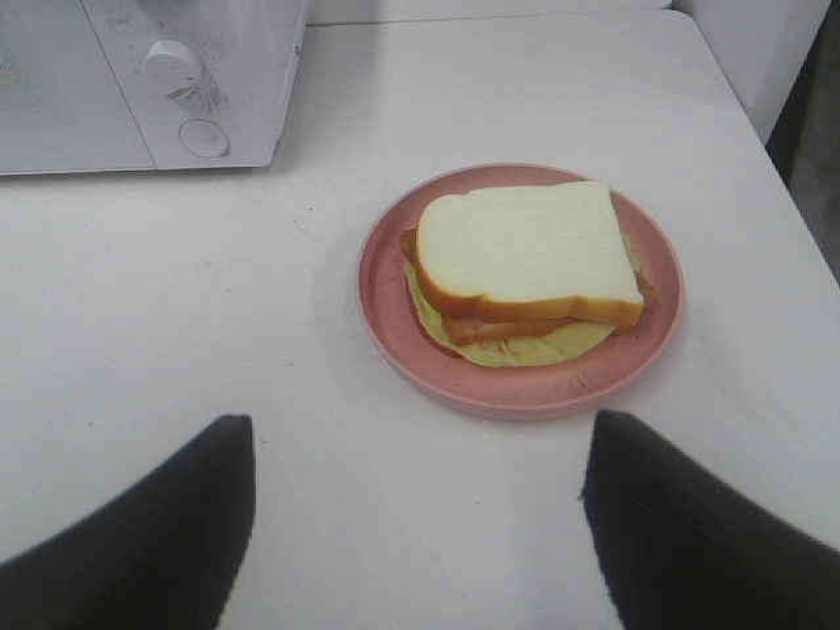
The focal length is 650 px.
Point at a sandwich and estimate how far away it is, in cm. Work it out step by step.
Position in the image: (523, 278)
Edges: (411, 295), (631, 255)
Span in pixels = √((631 − 411)² + (295 − 255)²) = 224 px
Actual span ≈ 13.7 cm
Depth = focal length × actual span / span in pixels = 650 × 13.7 / 224 = 39.8 cm
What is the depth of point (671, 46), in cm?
64.3
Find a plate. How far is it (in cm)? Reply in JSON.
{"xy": [572, 386], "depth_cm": 39.2}
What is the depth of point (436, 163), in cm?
54.4
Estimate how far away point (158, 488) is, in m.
0.089
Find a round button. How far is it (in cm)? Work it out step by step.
Position in the image: (202, 138)
Edges: (180, 138), (227, 138)
Span in pixels = 227 − 180 = 47 px
Actual span ≈ 3.6 cm
Depth = focal length × actual span / span in pixels = 650 × 3.6 / 47 = 49.8 cm
